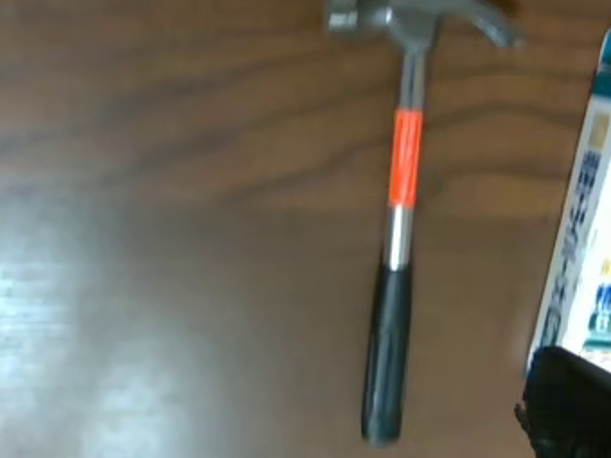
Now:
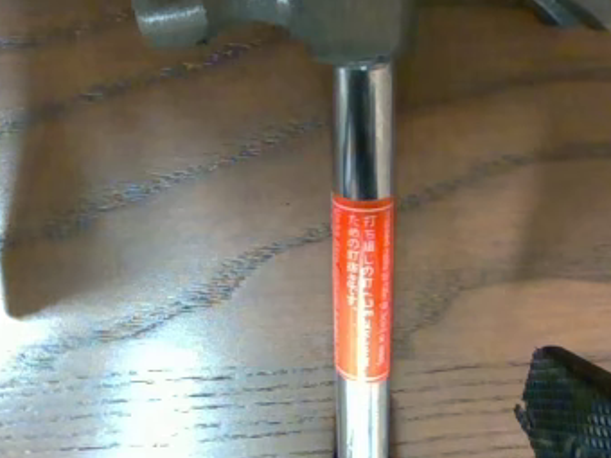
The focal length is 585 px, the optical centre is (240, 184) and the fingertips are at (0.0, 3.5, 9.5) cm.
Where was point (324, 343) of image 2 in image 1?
[380, 197]
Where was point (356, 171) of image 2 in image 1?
[408, 97]
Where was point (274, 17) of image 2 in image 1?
[384, 24]
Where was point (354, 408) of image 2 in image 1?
[396, 222]
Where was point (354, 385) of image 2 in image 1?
[398, 207]
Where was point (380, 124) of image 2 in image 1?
[420, 78]
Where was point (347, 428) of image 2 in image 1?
[391, 236]
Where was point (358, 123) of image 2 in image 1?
[411, 76]
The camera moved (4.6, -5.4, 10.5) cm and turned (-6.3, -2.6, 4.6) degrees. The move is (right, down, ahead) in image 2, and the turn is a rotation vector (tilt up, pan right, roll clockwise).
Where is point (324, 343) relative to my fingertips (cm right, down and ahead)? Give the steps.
In image 1: (380, 197)
Lens distortion: small
Without the rotation = (380, 197) rotated by (6.3, 2.6, -4.6) degrees = (407, 120)
Disparity in y = 120 - 343 = -223 px
Pixels from centre = 120 - 184 = -64 px
Depth = (focal length · move down - pixels from centre · move ahead) / disparity = (585 · (-5.4) - (-64) · 10.5) / (-223) = (-3159 - (-672)) / (-223) = -2487 / (-223) = 11.2 cm
Right of the camera = (x - centre x) · depth / focal length = (324 - 240) · 11.2 / 585 = 1.6 cm
Down from the camera = (y - centre y) · depth / focal length = (343 - 184) · 11.2 / 585 = 3.0 cm
From the fingertips = (right, down, depth) - fingertips = (1.6, 3.0, 11.2) - (0.0, 3.5, 9.5) = (1.6, -0.5, 1.7) cm
Is that point where the fingertips would close? no
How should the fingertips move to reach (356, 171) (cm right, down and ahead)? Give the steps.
In image 1: (408, 97)
Lens distortion: small
Without the rotation = (408, 97) rotated by (6.3, 2.6, -4.6) degrees = (431, 13)
Disparity in y = 13 - 171 = -158 px
Pixels from centre = 13 - 184 = -171 px
Depth = (focal length · move down - pixels from centre · move ahead) / disparity = (585 · (-5.4) - (-171) · 10.5) / (-158) = (-3159 - (-1795.5)) / (-158) = -1363.5 / (-158) = 8.6 cm
Right of the camera = (x - centre x) · depth / focal length = (356 - 240) · 8.6 / 585 = 1.7 cm
Down from the camera = (y - centre y) · depth / focal length = (171 - 184) · 8.6 / 585 = -0.2 cm
From the fingertips = (right, down, depth) - fingertips = (1.7, -0.2, 8.6) - (0.0, 3.5, 9.5) = (1.7, -3.7, -0.9) cm
Is that point where the fingertips would close? no
